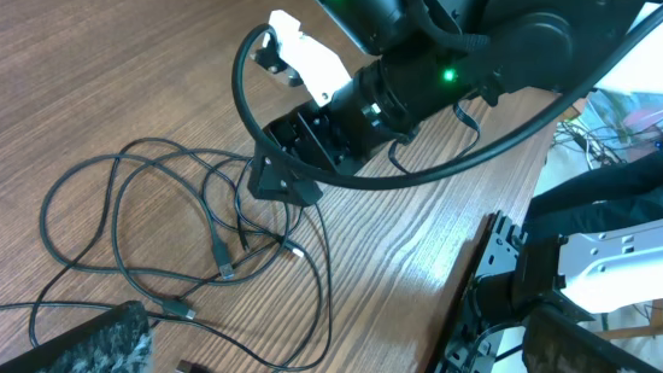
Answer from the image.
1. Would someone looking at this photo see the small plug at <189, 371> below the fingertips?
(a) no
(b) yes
b
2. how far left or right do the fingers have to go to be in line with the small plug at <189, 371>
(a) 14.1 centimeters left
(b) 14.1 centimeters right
a
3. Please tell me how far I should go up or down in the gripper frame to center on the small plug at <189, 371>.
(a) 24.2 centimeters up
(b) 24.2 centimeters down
b
